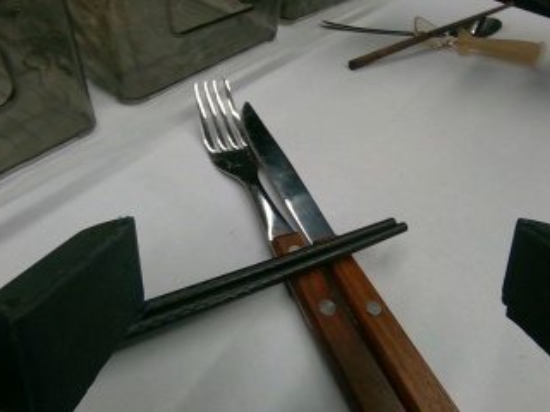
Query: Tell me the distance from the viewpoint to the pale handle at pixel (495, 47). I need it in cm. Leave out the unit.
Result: 33.8
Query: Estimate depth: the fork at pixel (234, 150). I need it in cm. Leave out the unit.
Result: 19.9
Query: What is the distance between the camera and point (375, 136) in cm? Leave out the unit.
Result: 23.5
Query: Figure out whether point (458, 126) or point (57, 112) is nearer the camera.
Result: point (57, 112)
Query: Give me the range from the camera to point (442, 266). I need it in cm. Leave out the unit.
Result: 17.1
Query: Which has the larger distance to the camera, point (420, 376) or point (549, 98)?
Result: point (549, 98)
